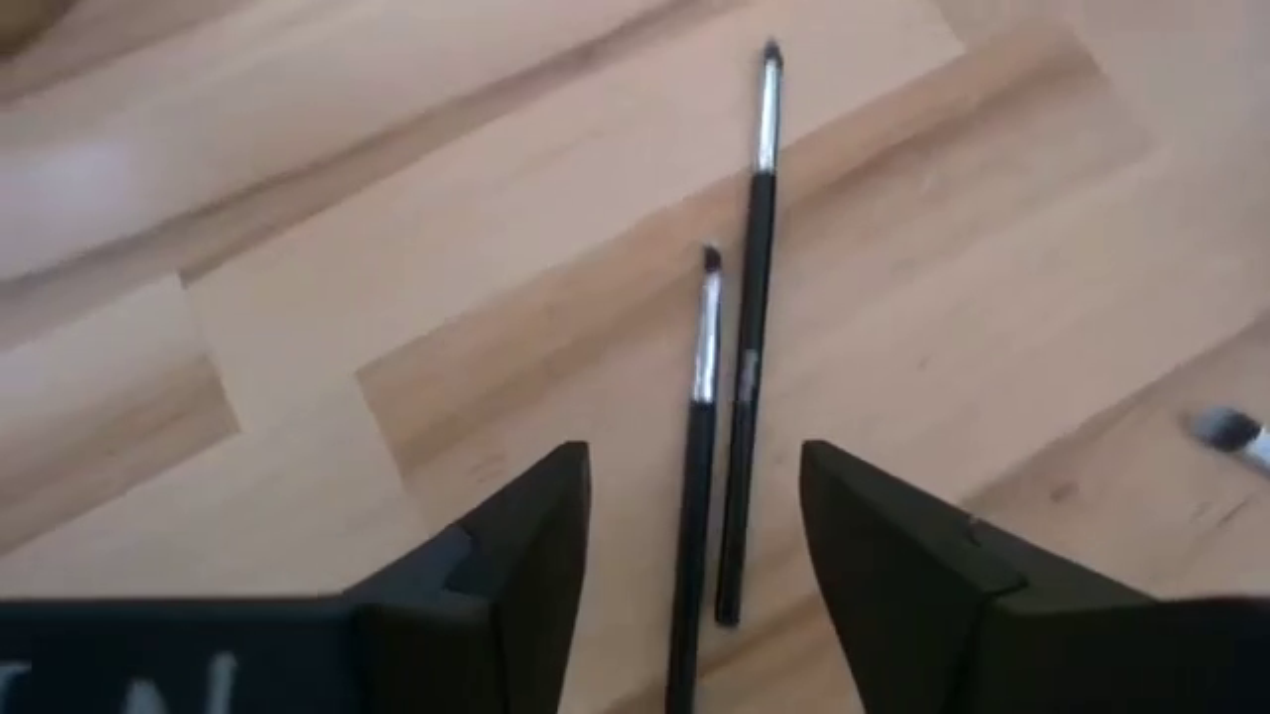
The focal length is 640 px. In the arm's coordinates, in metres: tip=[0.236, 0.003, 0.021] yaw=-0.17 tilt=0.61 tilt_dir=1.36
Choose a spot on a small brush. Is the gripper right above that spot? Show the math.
Small brush: at (1227, 429)
Spot straight below the gripper: (680, 490)
Offset right in the image ≈ 0.131 m
Offset up in the image ≈ 0.013 m
Image right, in the arm's axes = (cos(yaw), sin(yaw)) = (cos(-0.17), sin(-0.17)) = (0.986, -0.169)
Image up, in the arm's axes = (-sin(yaw), cos(yaw)) = (0.169, 0.986)
Move = offset right × image right + offset up × image up = 0.131 × (0.986, -0.169) + 0.013 × (0.169, 0.986) = (0.131, -0.009) m
Target = tip + move = (0.236, 0.003) + (0.131, -0.009) = (0.367, -0.006) m
Distance to move = √(0.131² + (-0.009)²) = 0.131 m
Lined up (within 0.02 m)? 0.131 ≥ 0.02, so no
